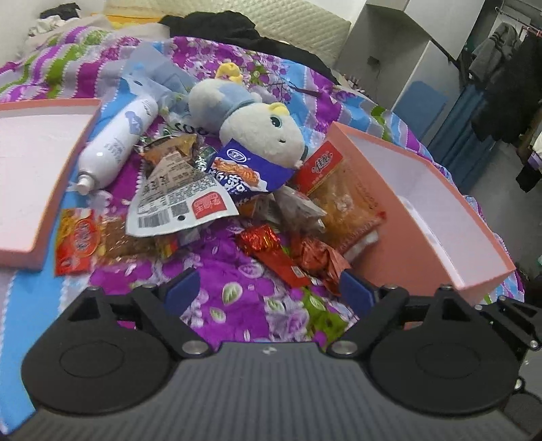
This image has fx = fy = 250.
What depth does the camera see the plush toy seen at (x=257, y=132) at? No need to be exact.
Close to 347 mm.
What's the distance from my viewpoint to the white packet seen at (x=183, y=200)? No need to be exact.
Roughly 259 mm from the viewpoint.
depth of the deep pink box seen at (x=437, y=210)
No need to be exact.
It's 499 mm away.
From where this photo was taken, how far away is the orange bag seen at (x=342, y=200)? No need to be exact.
The camera is 337 mm from the orange bag seen at (x=342, y=200).
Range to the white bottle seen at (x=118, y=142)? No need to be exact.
Roughly 278 mm.
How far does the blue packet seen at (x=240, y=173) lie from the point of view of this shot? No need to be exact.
317 mm or so.
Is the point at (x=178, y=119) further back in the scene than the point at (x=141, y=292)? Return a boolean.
True
